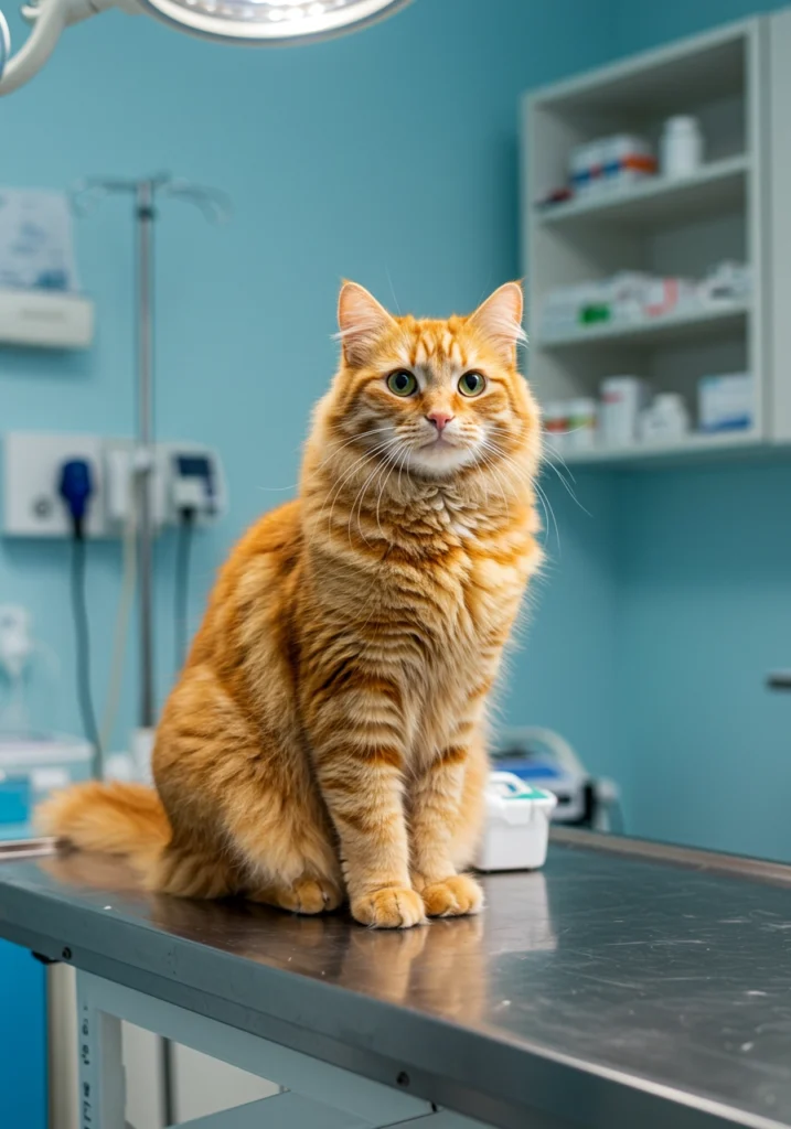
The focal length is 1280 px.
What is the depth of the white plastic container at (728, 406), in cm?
294.1
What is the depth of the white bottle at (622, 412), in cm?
318.9
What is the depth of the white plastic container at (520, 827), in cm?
148.2
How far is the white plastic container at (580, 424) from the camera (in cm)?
324.4
